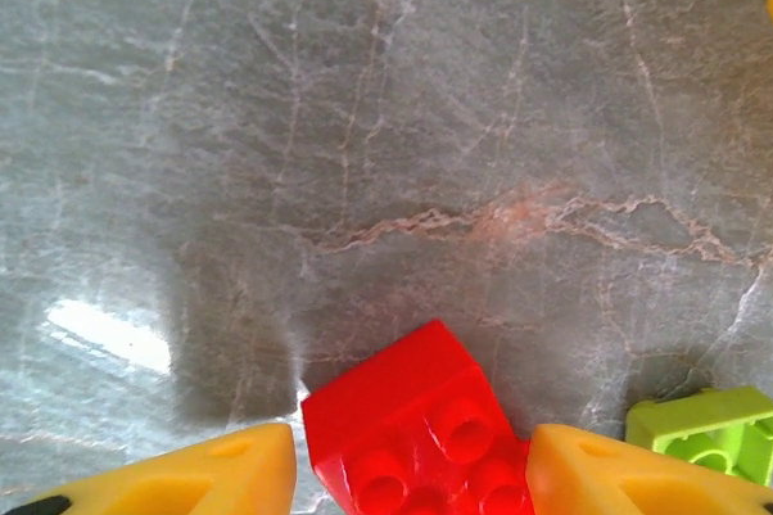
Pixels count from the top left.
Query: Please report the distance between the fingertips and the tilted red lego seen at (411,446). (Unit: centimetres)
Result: Something like 0.9 centimetres.
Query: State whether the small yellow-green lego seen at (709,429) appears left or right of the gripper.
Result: That's right.
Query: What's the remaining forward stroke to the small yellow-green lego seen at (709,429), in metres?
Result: 0.011 metres along the approach axis.
